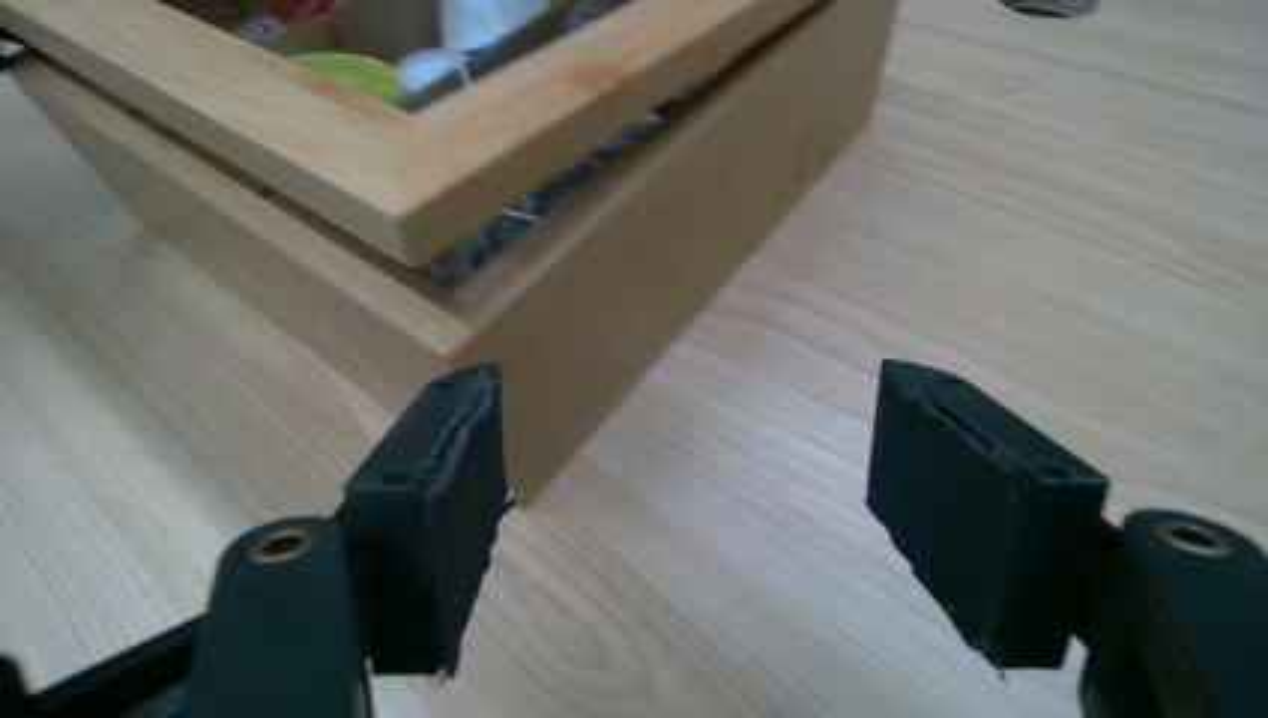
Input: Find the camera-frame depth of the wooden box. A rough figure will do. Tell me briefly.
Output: Roughly 12 centimetres.
